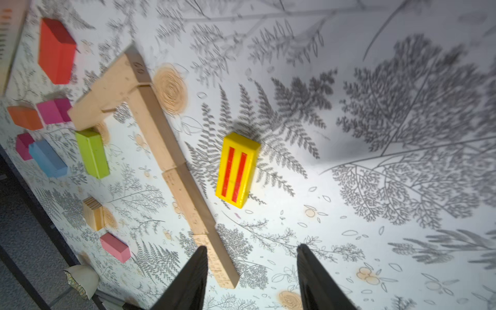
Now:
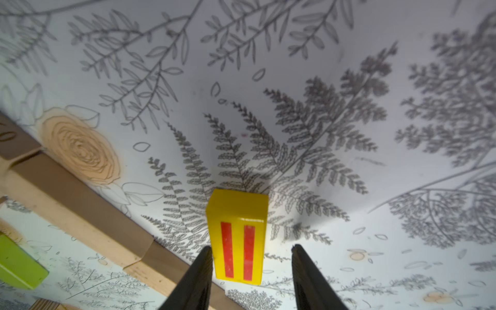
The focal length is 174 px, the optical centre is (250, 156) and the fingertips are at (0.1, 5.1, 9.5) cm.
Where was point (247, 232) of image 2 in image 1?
[242, 158]
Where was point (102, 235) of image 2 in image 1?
[162, 143]
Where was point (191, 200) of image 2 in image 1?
[216, 138]
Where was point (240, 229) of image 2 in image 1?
[239, 154]
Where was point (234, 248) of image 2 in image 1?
[232, 170]
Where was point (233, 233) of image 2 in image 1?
[234, 157]
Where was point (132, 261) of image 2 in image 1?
[170, 167]
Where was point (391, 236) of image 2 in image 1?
[333, 200]
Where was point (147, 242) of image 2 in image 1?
[181, 160]
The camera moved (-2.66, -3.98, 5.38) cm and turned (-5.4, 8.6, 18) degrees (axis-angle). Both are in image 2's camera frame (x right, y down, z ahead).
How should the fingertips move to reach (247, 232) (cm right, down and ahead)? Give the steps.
In image 1: (242, 158)
Lens distortion: small
With the camera's turn undone = (242, 158) rotated by (5.4, -8.6, -18) degrees = (214, 148)
Parallax in y = 148 - 232 = -84 px
Pixels from centre = 148 - 156 = -8 px
Depth = (focal length × move down - pixels from centre × move ahead) / parallax = (174 × (-3.98) - (-8) × 5.38) / (-84) = (-692.52 - (-43.04)) / (-84) = -649.48 / (-84) = 7.7 cm
Right of the camera ≈ -0.1 cm
Down from the camera ≈ 3.2 cm
From the fingertips = (right, down, depth) - fingertips = (-0.1, 3.2, 7.7) - (0.1, 5.1, 9.5) = (-0.2, -1.9, -1.8) cm
Between the fingers? no
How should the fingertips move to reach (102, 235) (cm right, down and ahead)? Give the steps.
In image 1: (162, 143)
Lens distortion: small, but non-square pixels can throw off triangulation
Depth by eye ≈ 10.1 cm
Right of the camera ≈ -8.6 cm
Down from the camera ≈ 4.3 cm
From the fingertips = (right, down, depth) - fingertips = (-8.6, 4.3, 10.1) - (0.1, 5.1, 9.5) = (-8.7, -0.8, 0.6) cm
Between the fingers? no
